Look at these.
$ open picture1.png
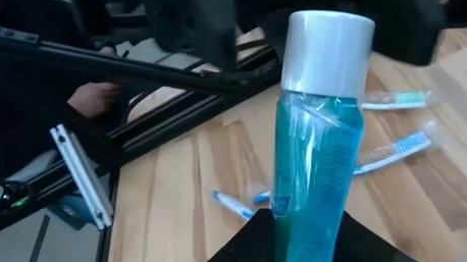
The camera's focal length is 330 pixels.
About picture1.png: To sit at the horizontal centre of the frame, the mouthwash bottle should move left.
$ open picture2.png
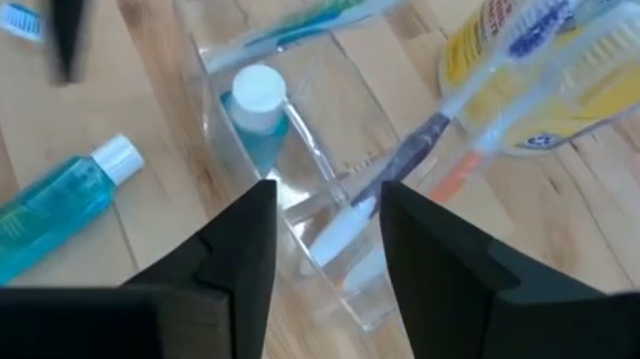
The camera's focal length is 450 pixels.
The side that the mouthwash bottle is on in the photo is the left.
